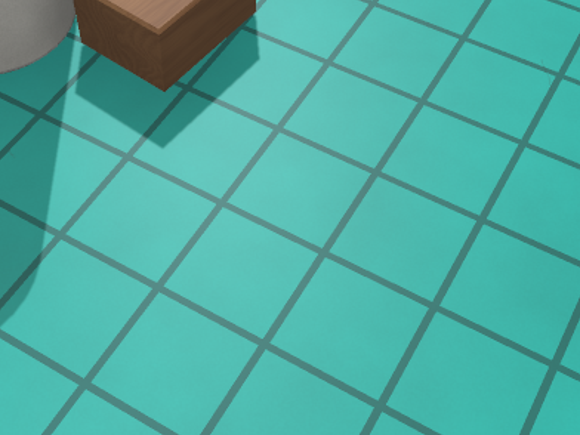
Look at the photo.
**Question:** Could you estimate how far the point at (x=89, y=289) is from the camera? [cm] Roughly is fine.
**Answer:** 25

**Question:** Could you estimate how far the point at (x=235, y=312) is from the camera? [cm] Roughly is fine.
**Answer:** 25

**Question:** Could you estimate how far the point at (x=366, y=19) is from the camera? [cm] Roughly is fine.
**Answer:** 33

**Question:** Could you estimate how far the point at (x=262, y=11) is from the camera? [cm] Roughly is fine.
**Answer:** 33

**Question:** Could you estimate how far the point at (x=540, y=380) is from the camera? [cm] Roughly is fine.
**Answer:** 24

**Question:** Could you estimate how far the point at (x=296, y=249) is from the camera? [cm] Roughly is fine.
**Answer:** 27

